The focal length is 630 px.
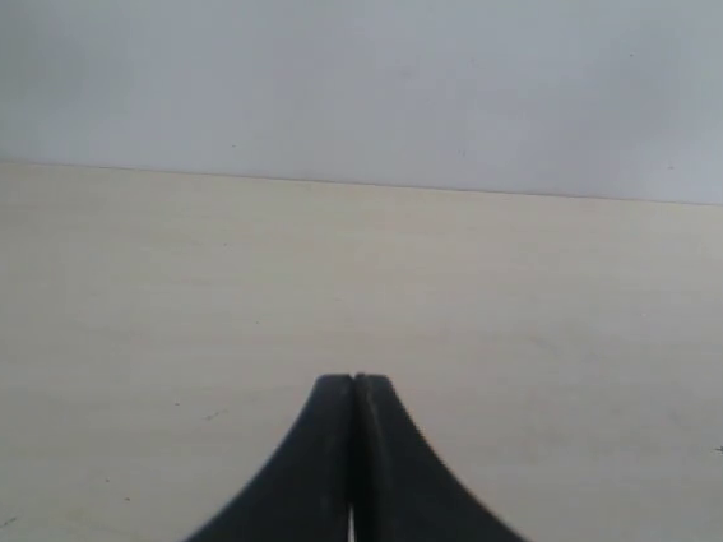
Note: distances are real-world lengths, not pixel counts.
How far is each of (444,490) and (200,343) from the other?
37.5cm

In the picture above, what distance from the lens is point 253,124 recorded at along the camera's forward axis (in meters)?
0.662

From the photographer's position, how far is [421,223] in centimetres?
63.6

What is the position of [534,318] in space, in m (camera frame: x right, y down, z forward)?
(0.139, 0.038, 0.509)

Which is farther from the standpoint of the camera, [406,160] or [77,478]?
[406,160]

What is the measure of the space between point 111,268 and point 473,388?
29.7 centimetres

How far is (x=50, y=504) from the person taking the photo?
316 mm

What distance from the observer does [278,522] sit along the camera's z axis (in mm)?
71

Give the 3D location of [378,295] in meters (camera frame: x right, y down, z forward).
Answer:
(0.013, 0.020, 0.512)

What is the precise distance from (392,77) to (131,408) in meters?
0.431

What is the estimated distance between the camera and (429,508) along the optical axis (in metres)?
0.075

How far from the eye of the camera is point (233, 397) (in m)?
0.394

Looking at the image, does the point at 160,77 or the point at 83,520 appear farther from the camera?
the point at 160,77

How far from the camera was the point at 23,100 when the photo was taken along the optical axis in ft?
2.058

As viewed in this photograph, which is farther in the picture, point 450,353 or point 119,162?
point 119,162

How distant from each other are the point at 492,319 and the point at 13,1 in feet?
1.710

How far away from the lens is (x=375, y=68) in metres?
0.646

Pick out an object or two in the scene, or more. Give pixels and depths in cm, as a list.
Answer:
- table (139, 297): 47.2 cm
